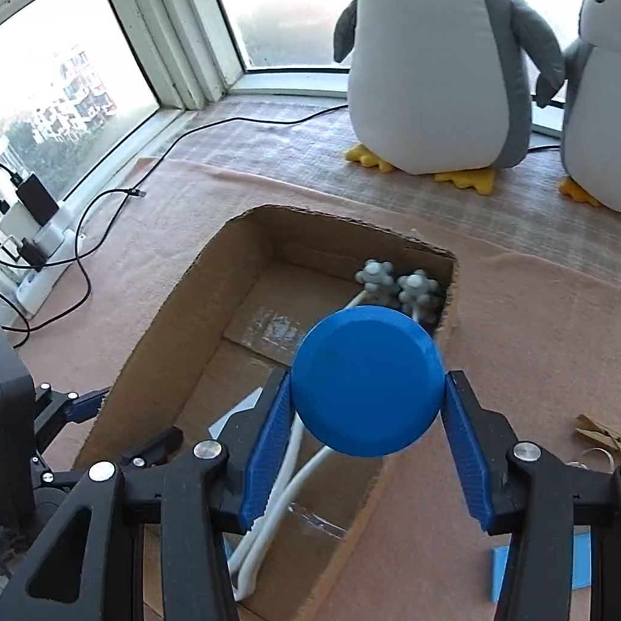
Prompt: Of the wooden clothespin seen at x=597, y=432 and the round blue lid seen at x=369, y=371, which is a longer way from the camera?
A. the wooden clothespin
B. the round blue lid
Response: A

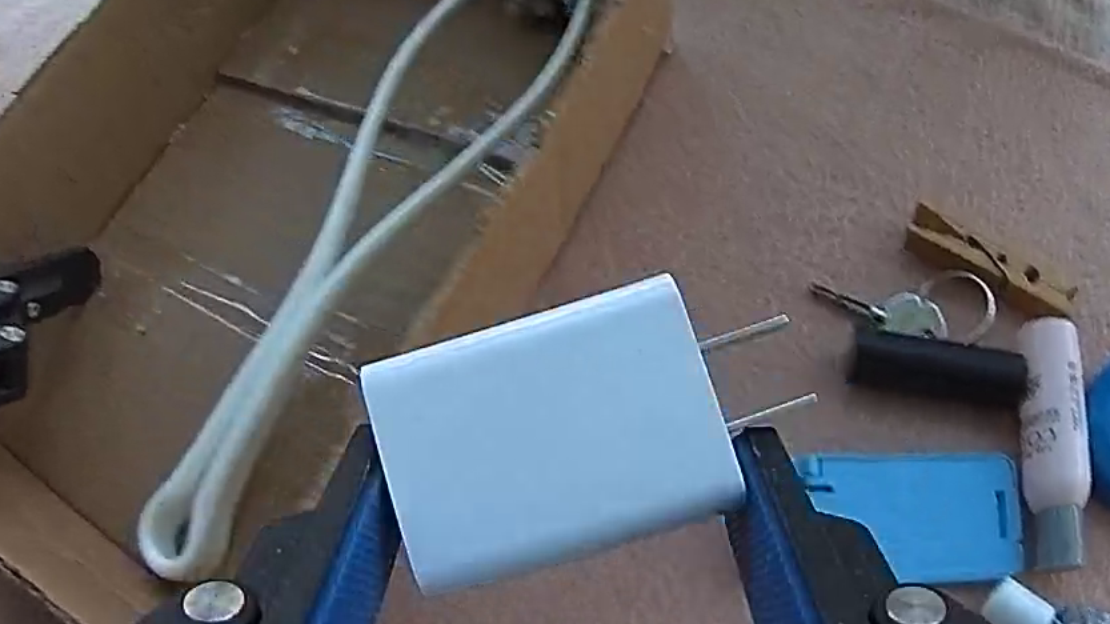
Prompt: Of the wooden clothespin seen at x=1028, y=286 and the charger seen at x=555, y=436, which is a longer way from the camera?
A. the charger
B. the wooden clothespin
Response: B

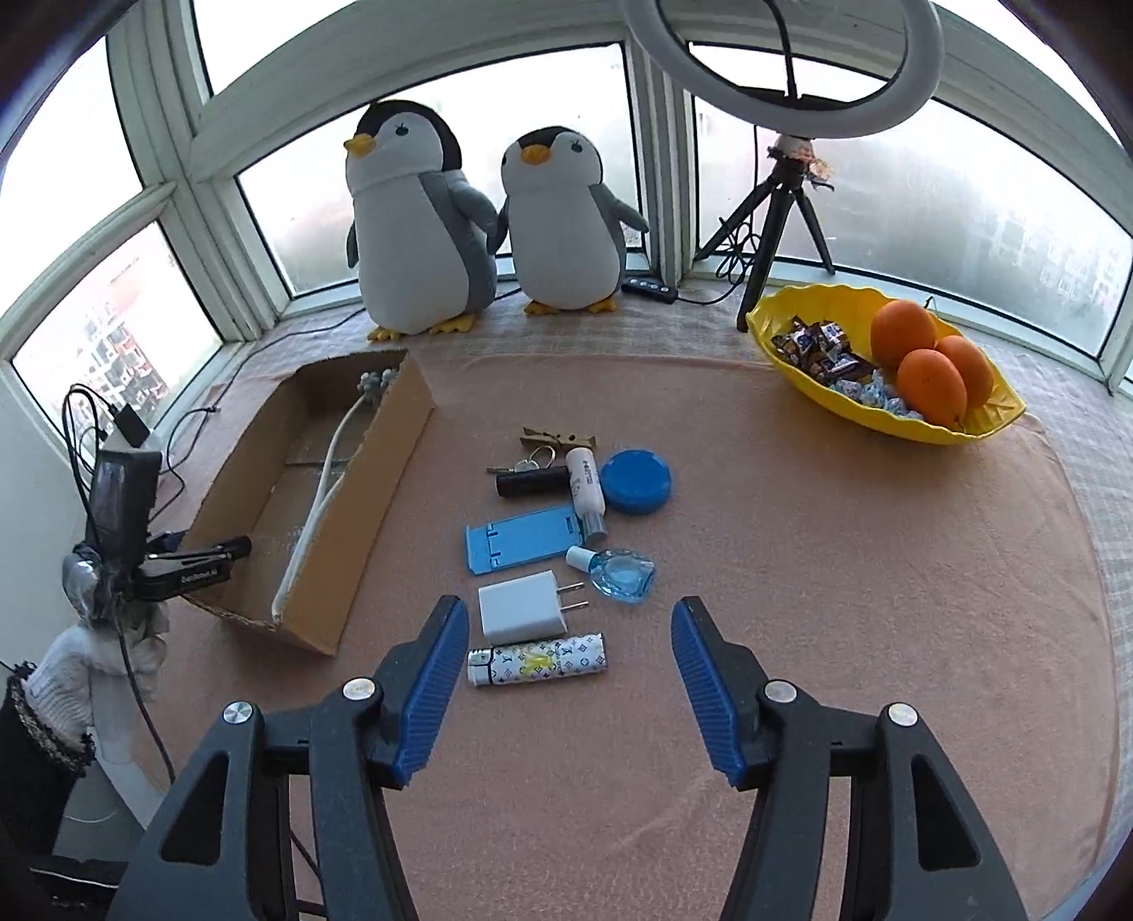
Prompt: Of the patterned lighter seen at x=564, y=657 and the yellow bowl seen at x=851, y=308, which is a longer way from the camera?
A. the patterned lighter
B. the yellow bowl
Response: B

